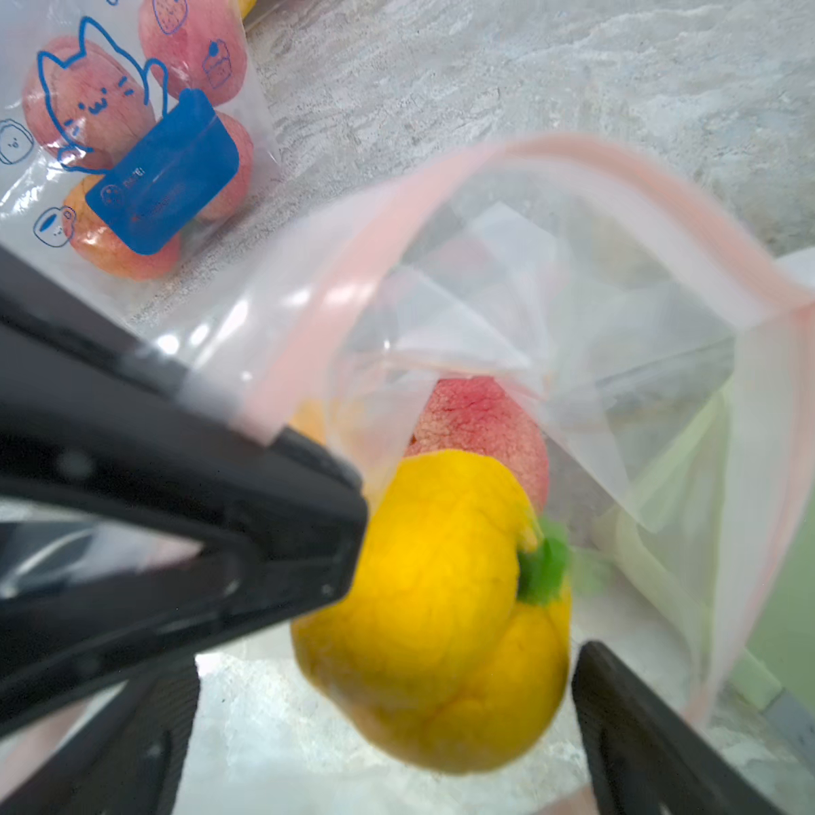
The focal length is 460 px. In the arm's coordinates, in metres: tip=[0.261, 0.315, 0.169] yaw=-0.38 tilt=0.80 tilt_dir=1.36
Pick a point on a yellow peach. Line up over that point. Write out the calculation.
Yellow peach: at (430, 606)
Going straight down, the gripper lands at: (392, 668)
Offset right in the image: about 0.009 m
Offset up in the image: about 0.012 m
Image right, in the arm's axes = (cos(yaw), sin(yaw)) = (cos(-0.38), sin(-0.38)) = (0.929, -0.371)
Image up, in the arm's axes = (-sin(yaw), cos(yaw)) = (0.371, 0.929)
Move = offset right * image right + offset up * image up = 0.009 * (0.929, -0.371) + 0.012 * (0.371, 0.929) = (0.013, 0.008) m
New position = tip + move = (0.261, 0.315) + (0.013, 0.008) = (0.274, 0.323) m
Distance to move = sqrt(0.013^2 + 0.008^2) = 0.015 m
Lined up to begin with (within 0.02 m)? 0.015 < 0.02, so yes
